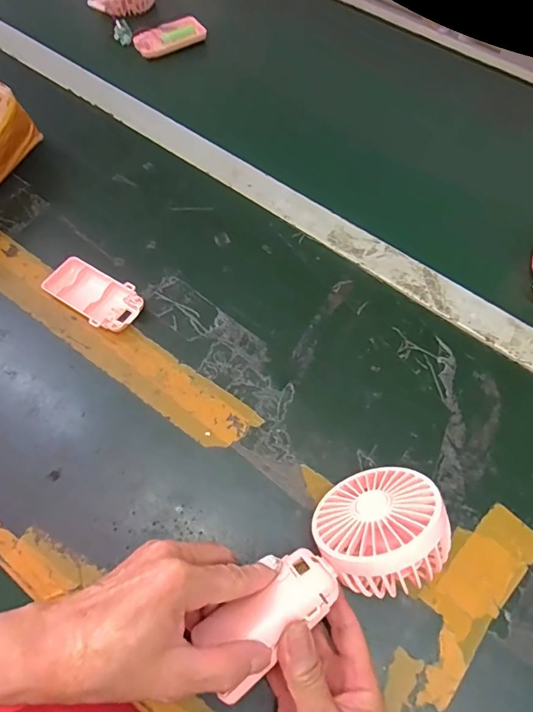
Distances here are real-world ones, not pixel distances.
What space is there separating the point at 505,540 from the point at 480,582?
0.129 feet

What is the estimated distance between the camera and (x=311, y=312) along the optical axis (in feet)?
1.473

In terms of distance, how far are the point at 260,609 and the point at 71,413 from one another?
0.737 feet

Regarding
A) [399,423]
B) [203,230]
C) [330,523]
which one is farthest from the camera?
[203,230]

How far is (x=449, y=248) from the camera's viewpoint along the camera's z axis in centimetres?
115.4

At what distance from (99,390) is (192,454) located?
10.1 centimetres

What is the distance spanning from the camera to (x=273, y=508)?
0.368 m

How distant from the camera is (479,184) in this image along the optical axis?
107.3 cm

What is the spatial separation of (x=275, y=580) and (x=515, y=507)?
21.2 centimetres

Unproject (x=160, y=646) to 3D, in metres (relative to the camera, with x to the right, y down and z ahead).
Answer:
(-0.055, 0.151, 0.240)

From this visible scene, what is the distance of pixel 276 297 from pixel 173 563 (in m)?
0.273

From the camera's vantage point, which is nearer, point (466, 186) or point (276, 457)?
point (276, 457)

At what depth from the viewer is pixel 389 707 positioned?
314 mm

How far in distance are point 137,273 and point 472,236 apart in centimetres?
93.8

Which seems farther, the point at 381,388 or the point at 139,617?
the point at 381,388

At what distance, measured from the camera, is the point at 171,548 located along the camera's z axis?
0.891 feet

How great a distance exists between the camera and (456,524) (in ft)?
1.208

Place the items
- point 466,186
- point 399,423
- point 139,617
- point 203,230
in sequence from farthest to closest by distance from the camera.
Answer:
point 466,186
point 203,230
point 399,423
point 139,617

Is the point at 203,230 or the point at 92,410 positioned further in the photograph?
the point at 203,230

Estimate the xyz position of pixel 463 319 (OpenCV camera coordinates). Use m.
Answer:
(0.188, -0.035, 0.445)

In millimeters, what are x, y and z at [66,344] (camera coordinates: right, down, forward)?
(-183, -10, 423)

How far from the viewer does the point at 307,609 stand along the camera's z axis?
281mm

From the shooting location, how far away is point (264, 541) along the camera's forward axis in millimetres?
358
